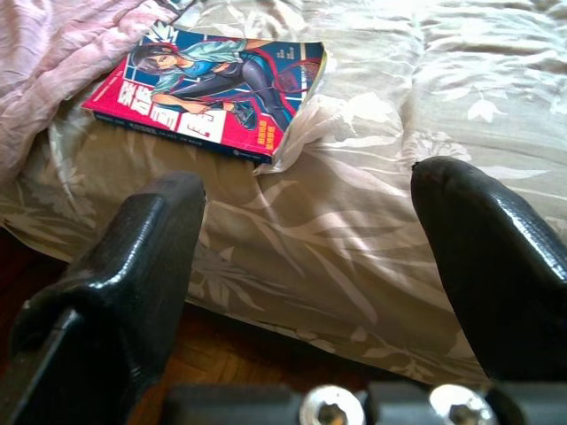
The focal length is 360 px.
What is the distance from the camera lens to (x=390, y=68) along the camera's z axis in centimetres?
38.6

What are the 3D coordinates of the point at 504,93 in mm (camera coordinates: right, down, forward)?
(222, -114, 347)

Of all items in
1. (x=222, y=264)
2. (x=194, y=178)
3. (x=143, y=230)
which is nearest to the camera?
(x=143, y=230)

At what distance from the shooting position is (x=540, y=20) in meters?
0.41

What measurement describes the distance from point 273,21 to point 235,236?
0.29 m

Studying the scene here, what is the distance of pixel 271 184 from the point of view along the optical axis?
0.31 meters

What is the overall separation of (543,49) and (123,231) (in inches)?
18.92

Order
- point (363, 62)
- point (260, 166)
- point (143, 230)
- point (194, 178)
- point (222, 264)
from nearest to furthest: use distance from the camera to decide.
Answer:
point (143, 230) → point (194, 178) → point (260, 166) → point (222, 264) → point (363, 62)

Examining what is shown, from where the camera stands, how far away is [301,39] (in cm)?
42.8

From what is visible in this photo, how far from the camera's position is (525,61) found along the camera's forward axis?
0.37 m

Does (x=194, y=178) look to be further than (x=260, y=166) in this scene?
No

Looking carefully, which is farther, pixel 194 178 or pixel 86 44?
pixel 86 44

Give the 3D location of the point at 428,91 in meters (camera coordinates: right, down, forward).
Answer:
(0.151, -0.119, 0.360)

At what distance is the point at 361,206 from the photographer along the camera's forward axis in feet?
0.97

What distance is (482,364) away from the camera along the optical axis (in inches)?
2.87

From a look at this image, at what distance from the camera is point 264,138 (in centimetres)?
31.9

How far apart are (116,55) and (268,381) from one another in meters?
0.56

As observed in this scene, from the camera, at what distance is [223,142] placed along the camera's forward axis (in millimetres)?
321

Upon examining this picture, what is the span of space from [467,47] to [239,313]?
41.3 centimetres

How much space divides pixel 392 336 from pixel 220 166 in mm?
227

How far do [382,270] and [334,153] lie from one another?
0.11 metres

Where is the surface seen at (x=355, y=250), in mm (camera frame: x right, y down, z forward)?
(62, 34, 290)

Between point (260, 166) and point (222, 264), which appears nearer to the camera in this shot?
point (260, 166)
